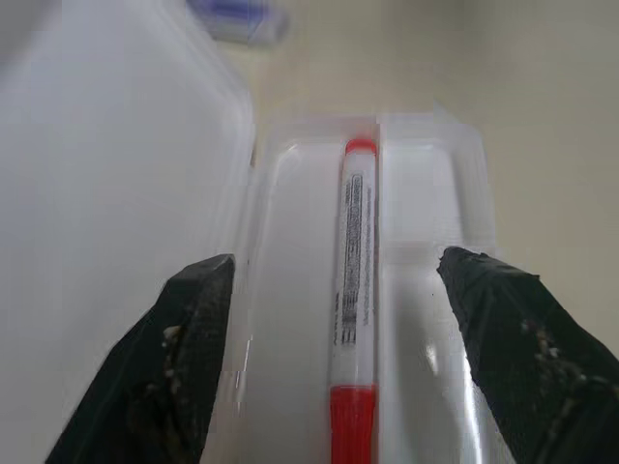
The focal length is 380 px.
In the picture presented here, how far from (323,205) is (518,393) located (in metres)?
0.104

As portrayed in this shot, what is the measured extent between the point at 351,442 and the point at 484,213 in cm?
9.6

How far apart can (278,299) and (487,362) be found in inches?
3.05

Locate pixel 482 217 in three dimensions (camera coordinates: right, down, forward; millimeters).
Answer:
(67, -7, 146)

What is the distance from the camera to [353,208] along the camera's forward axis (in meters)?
0.153

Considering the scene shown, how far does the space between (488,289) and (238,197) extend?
11.0cm

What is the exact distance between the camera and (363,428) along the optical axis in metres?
0.113

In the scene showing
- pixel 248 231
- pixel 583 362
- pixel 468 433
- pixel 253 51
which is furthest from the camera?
pixel 253 51

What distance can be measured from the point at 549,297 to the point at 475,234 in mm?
76

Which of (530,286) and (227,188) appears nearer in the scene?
(530,286)

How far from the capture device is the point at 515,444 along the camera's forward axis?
0.228ft

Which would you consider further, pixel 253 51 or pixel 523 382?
pixel 253 51

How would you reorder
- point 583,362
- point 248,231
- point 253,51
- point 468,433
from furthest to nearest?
point 253,51 > point 248,231 > point 468,433 > point 583,362

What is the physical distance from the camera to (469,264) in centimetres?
9.0

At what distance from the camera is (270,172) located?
17.0cm

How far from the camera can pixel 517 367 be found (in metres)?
0.069

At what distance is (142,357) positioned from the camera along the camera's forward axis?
0.063 m

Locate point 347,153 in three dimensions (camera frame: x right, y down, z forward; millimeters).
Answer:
(17, -36, 169)

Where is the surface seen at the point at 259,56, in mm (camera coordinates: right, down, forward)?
(-27, -99, 212)

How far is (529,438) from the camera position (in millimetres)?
66

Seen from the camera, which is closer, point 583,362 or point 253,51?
point 583,362

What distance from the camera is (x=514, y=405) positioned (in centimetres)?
7.0
